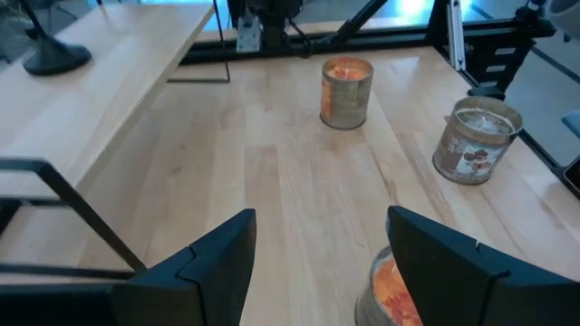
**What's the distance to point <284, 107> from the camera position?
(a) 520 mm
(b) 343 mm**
a

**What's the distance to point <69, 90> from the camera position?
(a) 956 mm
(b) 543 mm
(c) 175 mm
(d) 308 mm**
d

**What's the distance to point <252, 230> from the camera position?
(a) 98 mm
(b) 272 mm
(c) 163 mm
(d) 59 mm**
a

